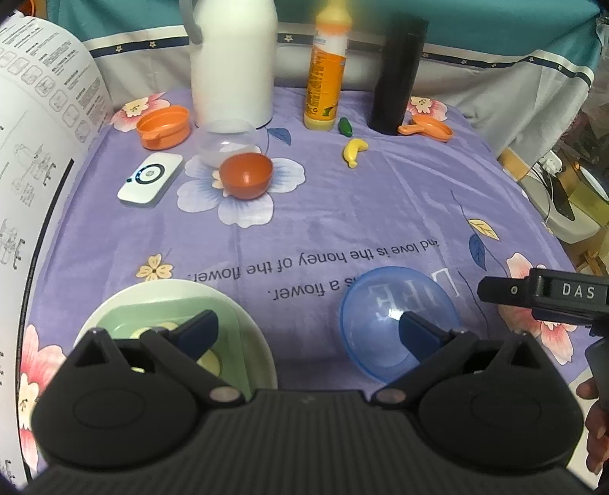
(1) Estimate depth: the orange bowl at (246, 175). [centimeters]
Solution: 32.4 cm
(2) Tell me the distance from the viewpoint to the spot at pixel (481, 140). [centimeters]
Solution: 54.5 cm
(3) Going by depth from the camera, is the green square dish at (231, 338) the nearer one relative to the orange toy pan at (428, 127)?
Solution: yes
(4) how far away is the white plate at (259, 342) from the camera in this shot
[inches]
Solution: 8.1 in
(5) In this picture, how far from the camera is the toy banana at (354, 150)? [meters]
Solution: 0.393 m
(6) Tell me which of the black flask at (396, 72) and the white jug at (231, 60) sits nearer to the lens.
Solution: the white jug
